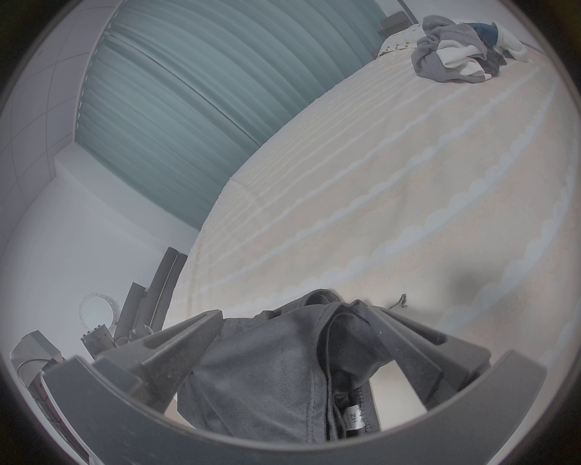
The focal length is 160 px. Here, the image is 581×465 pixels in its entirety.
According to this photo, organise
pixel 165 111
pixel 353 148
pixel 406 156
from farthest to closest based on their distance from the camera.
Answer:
1. pixel 165 111
2. pixel 353 148
3. pixel 406 156

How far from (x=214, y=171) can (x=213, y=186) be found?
0.209 metres

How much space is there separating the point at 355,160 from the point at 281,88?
1351mm

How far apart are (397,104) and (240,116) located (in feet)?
4.617

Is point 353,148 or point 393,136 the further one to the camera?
point 353,148

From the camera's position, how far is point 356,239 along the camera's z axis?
0.159 meters

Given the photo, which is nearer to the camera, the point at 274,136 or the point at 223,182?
the point at 274,136

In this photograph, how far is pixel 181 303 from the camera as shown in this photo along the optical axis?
0.458 m

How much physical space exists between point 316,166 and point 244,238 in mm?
226

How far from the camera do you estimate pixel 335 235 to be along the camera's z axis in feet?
0.597

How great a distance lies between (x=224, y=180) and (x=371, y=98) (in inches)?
67.02

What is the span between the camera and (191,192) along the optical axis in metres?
1.756

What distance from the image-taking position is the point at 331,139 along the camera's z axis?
0.331 m

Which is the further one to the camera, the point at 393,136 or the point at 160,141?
the point at 160,141

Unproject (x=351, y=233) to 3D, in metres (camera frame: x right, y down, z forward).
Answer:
(0.067, 0.001, 0.166)

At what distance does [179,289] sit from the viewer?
56.3 cm

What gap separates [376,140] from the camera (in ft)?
0.713

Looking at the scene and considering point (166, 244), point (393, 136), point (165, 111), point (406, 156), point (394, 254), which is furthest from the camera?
point (166, 244)

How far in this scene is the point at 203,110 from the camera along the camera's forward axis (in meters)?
1.098

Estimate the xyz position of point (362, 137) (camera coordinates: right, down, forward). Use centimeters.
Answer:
(13.3, -17.5, 24.8)

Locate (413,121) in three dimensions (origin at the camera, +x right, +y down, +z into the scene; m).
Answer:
(0.195, -0.176, 0.175)

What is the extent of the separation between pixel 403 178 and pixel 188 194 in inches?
86.88

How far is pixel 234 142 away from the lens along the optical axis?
135.9 centimetres
